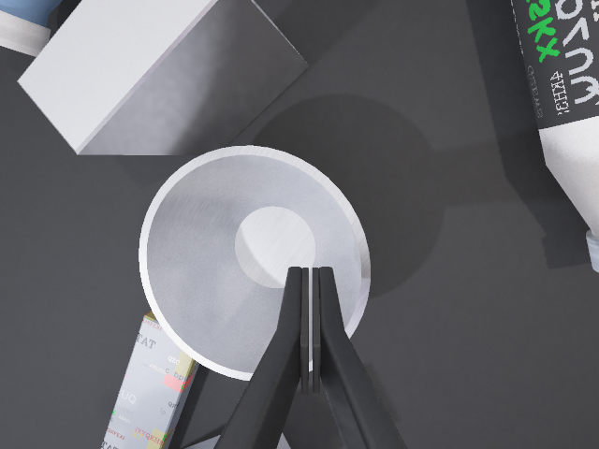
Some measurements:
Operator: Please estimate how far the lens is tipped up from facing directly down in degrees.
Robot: 15
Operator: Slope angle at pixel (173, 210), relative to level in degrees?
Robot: 64
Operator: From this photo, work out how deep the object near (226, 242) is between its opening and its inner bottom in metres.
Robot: 0.039
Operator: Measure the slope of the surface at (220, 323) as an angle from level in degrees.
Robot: 58
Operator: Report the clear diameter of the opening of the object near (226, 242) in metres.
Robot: 0.088
